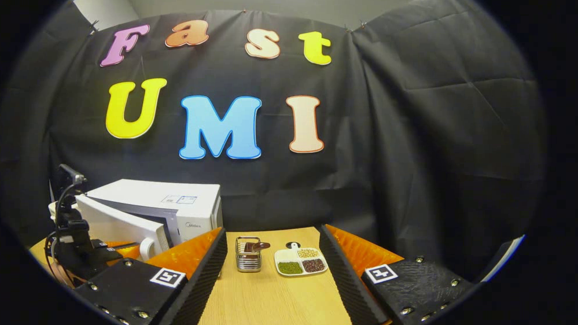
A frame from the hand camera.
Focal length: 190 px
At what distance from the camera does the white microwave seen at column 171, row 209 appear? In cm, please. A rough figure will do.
Around 34 cm.
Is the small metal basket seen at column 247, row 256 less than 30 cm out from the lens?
No.
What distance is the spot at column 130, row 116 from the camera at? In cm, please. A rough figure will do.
Around 58 cm.
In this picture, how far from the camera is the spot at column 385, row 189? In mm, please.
Around 806 mm.
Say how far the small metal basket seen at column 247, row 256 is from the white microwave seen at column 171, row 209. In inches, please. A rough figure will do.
Around 10 in.
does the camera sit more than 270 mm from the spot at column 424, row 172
Yes.
